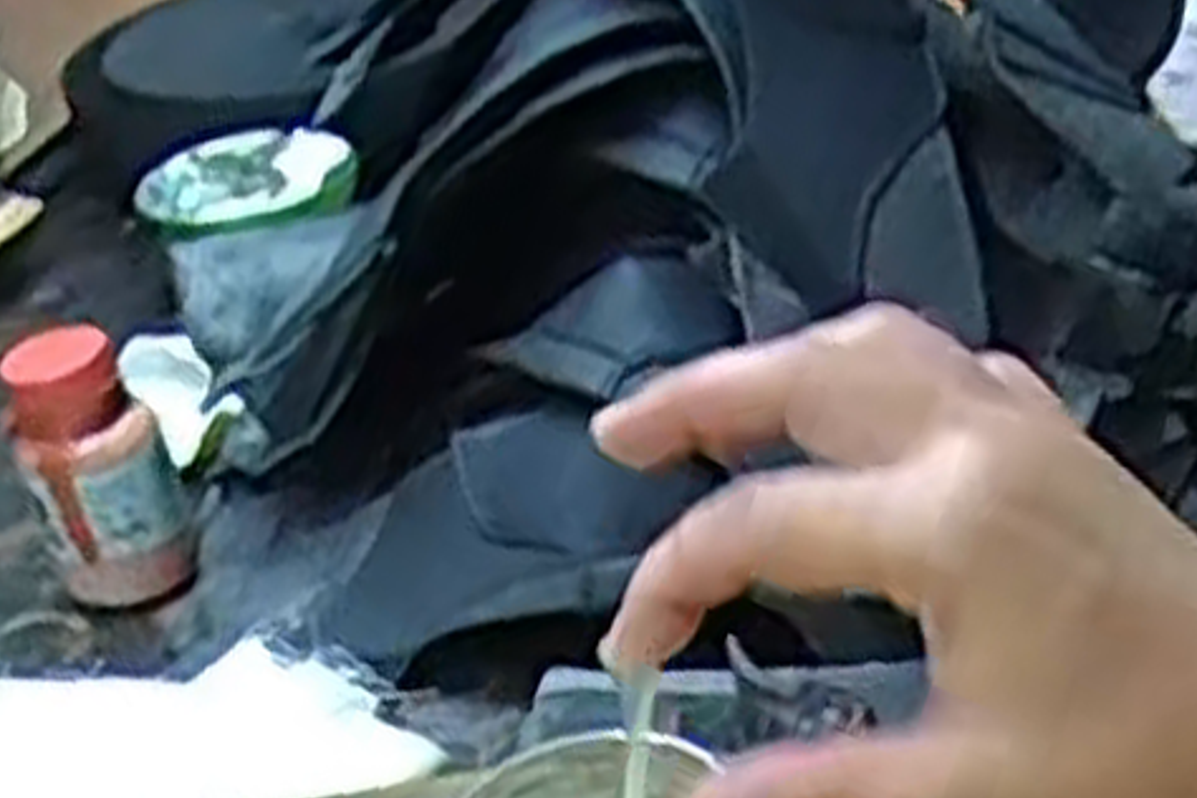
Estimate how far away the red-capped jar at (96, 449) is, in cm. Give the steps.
Edges: (42, 330), (152, 604)
Real size ~ 11.0 cm
Size in pixels = sqrt((152 - 42)**2 + (604 - 330)**2) = 295 px
Focal length ~ 1970 px
Depth = focal length * real size / size in pixels = 1970 * 11.0 / 295 = 73.5 cm
